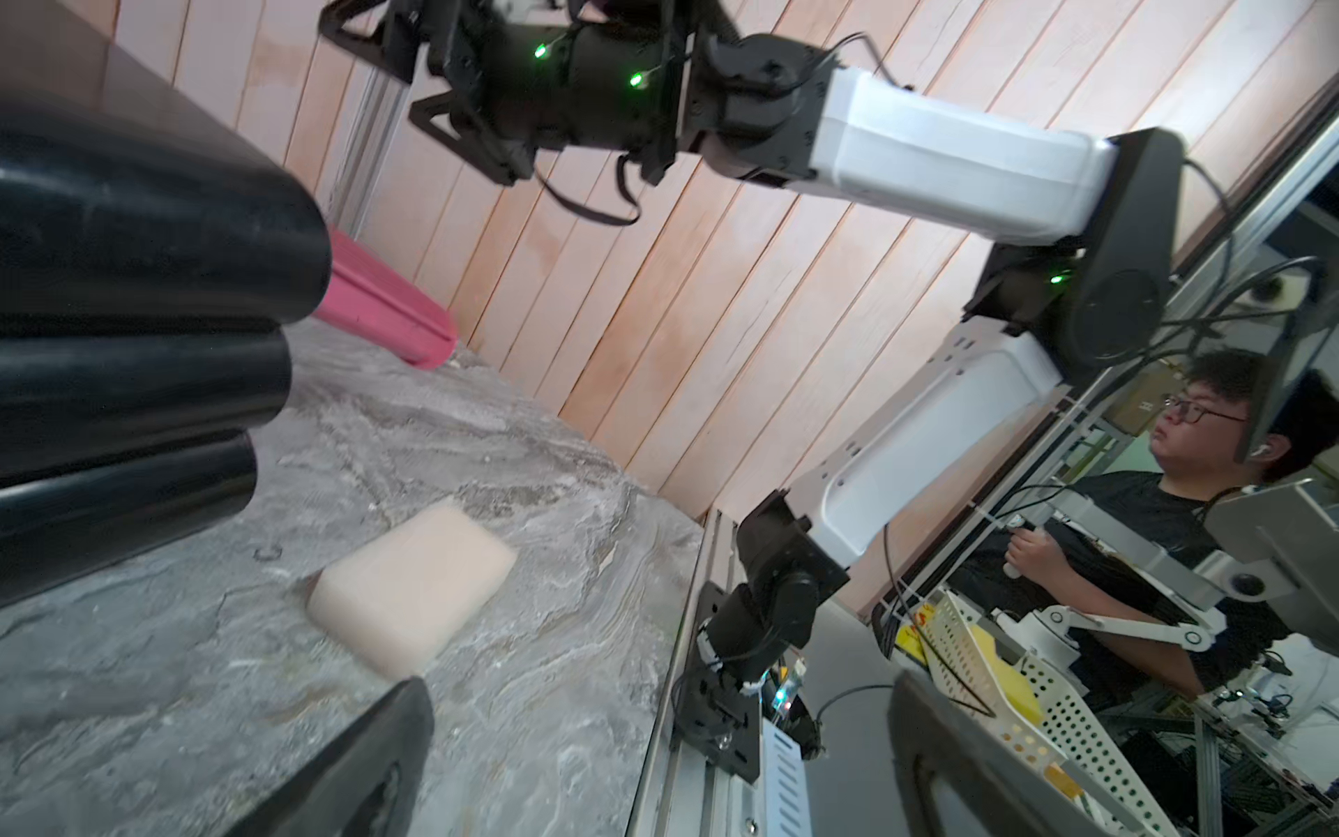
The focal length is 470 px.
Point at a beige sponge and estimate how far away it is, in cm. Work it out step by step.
Position in the image: (397, 597)
Endpoints: (349, 647), (468, 517)
Size in the image = √((468 − 349)² + (647 − 517)²) = 176 px
Real size ≈ 10.6 cm
Distance = focal length × real size / size in the image = 470 × 10.6 / 176 = 28.3 cm
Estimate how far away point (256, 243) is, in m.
0.188
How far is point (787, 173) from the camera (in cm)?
26.3
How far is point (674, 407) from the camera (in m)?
0.712
